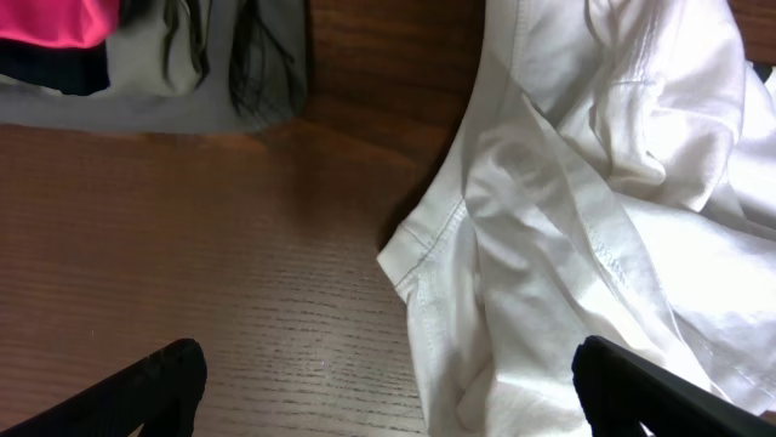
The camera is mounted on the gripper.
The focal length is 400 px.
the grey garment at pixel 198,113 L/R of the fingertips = left
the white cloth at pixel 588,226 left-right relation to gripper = right
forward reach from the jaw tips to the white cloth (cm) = 7.2
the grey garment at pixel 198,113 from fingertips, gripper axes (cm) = left by 8.1, then up by 3.9, then forward by 9.7
